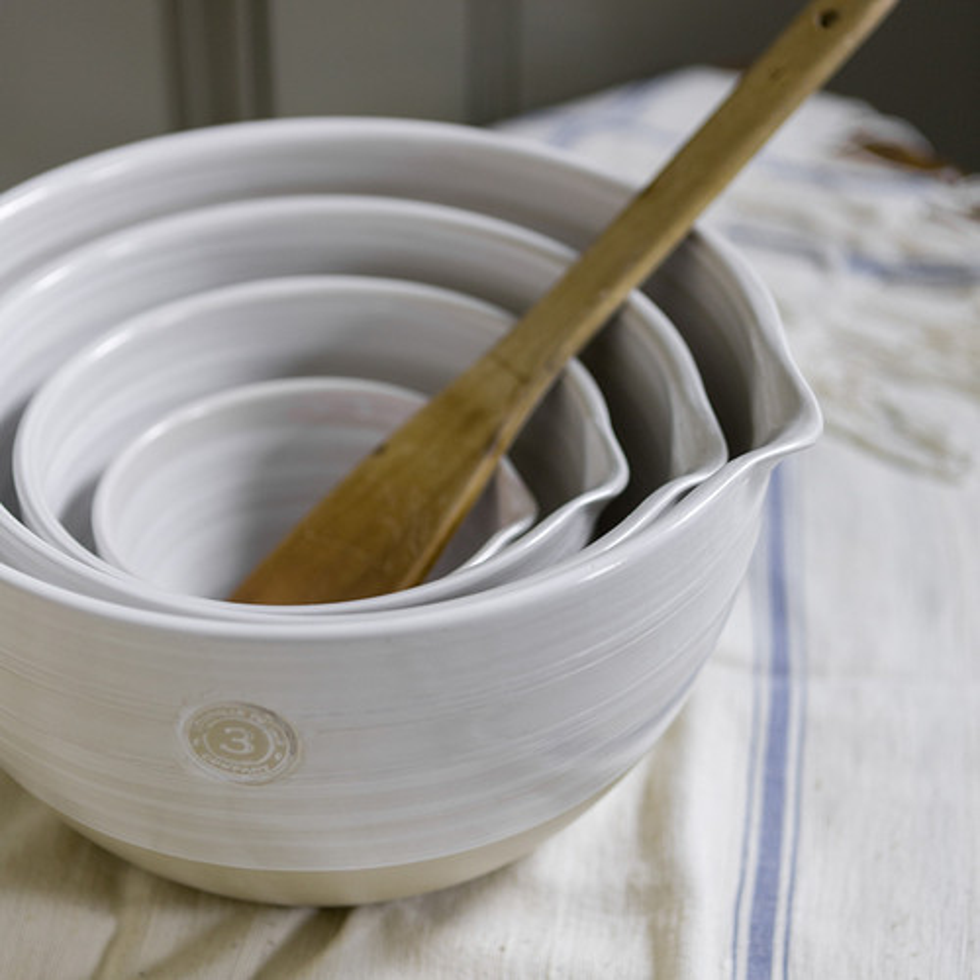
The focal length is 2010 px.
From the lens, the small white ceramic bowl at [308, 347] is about 783 mm away.
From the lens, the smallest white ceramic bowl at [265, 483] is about 779 mm away.
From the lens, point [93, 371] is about 723 mm away.
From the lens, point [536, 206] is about 780 mm away.
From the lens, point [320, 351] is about 785 mm away.
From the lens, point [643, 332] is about 706 mm away.
